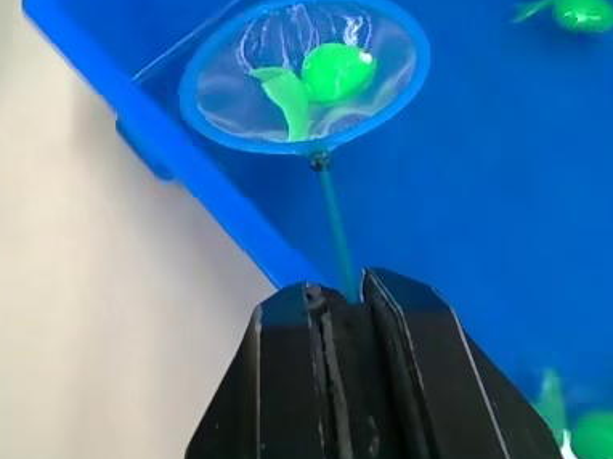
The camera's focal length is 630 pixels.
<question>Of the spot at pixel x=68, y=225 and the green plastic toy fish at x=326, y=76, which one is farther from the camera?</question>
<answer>The spot at pixel x=68, y=225</answer>
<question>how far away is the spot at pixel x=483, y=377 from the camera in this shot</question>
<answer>6.6 cm</answer>
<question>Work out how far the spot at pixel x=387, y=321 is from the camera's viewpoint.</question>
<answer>7.4 cm</answer>
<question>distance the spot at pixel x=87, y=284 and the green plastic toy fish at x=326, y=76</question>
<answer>14.4 cm</answer>
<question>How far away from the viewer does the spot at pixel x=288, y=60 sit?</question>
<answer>20.0 cm</answer>
